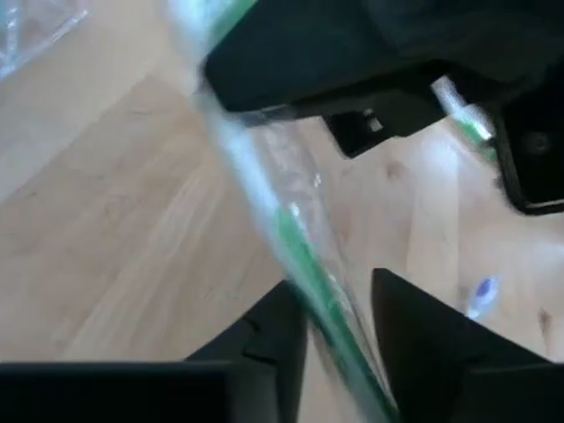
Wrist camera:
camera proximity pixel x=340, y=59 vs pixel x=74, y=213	Pixel x=340, y=59
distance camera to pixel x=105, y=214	15.7 centimetres
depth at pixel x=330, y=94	8.6 centimetres
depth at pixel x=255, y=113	7.9 centimetres
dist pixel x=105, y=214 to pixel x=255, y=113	10.5 centimetres
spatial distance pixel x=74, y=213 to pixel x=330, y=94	11.5 centimetres
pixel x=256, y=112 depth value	7.9 centimetres
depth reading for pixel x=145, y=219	16.5 centimetres
